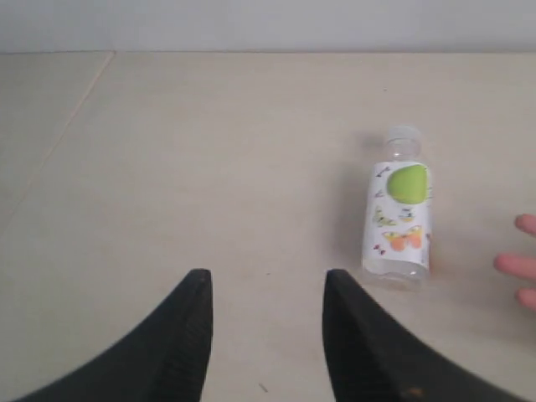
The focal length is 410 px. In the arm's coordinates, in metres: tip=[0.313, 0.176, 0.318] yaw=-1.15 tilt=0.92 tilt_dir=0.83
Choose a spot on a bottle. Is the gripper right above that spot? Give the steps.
Bottle: pixel (401, 210)
Spot straight below the gripper: (424, 365)
Gap right in the picture ≈ 0.007 m, after correcting for the viewing angle (in raw pixels, the point is left of the landing spot)
Gap up in the picture ≈ 0.138 m
Picture right, in the arm's axes = (cos(yaw), sin(yaw)) = (cos(-1.15), sin(-1.15)) = (0.408, -0.913)
Picture up, in the arm's axes = (-sin(yaw), cos(yaw)) = (0.913, 0.408)
Move = gap right × picture right + gap up × picture up = 0.007 × (0.408, -0.913) + 0.138 × (0.913, 0.408) = (0.129, 0.050) m
New position = tip + move = (0.313, 0.176) + (0.129, 0.050) = (0.442, 0.226) m
Length of the move = √(0.129² + 0.050²) = 0.138 m
Lined up (within 0.02 m)? 0.138 ≥ 0.02, so no
